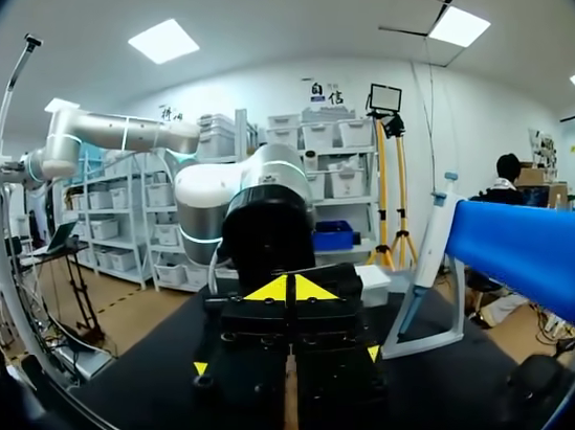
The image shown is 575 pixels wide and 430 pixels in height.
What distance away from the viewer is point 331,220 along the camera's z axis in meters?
2.351

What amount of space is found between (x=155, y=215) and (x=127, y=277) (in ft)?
3.072

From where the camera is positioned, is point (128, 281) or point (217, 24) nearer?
point (217, 24)

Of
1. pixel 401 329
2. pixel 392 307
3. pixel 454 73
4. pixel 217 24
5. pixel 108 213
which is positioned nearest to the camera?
pixel 401 329

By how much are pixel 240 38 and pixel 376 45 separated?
4.968 ft

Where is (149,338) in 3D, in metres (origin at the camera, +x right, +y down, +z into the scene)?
(-0.296, 0.273, 0.351)

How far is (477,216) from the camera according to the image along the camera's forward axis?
0.563 feet

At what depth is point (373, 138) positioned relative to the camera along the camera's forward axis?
1.695m

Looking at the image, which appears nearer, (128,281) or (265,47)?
(265,47)

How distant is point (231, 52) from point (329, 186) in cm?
187.4

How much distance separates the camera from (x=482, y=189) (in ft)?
6.689

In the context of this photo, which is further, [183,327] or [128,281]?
[128,281]

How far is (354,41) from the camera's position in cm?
176.2

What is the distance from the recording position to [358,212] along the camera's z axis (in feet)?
7.553

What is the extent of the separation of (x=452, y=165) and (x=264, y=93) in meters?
2.442

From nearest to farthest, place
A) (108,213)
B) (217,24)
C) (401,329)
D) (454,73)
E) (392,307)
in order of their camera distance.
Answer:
(401,329), (392,307), (217,24), (454,73), (108,213)

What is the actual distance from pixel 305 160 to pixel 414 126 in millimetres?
1523

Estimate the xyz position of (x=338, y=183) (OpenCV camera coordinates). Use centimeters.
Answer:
(41.8, -25.4, 175.4)

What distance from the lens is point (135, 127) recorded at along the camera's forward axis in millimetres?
475

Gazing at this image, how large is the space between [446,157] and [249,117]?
7.888 feet

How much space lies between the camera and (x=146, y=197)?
2058 mm

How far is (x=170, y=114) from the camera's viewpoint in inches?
96.25

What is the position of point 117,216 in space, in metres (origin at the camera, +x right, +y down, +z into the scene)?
(-2.619, 0.077, 2.676)
